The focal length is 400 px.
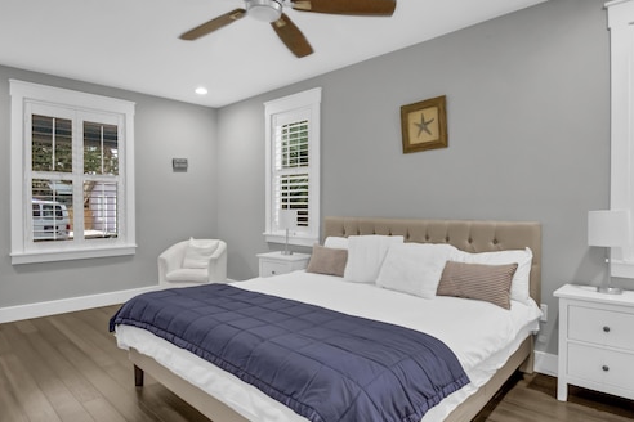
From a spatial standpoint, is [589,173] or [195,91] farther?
[195,91]

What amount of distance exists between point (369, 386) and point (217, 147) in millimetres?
5089

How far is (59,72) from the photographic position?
429 cm

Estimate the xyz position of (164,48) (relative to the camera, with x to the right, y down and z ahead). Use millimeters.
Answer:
(-1459, -1554, 3683)

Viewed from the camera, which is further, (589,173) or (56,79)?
(56,79)

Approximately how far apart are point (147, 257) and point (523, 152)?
452 cm

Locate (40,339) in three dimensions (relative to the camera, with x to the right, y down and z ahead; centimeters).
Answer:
(-261, 121, 362)

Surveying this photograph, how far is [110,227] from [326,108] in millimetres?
3084

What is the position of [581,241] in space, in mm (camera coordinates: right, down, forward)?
(1889, 213, 3016)

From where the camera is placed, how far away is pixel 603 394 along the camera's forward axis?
9.42 feet

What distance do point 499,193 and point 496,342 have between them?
1.48 m

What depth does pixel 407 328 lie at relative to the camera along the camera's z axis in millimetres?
2132

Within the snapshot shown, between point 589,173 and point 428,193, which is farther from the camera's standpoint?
point 428,193

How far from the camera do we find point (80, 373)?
2950 millimetres

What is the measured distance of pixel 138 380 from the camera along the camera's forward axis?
9.12 ft

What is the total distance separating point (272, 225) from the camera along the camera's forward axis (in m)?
5.27

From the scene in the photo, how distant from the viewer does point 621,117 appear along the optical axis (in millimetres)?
2842

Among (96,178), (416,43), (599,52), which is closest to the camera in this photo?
(599,52)

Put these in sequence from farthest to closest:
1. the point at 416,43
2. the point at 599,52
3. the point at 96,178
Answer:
the point at 96,178 → the point at 416,43 → the point at 599,52

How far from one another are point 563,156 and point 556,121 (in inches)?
10.5

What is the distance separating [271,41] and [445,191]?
2.08 m

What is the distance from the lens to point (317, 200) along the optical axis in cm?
470

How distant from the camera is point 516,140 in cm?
328
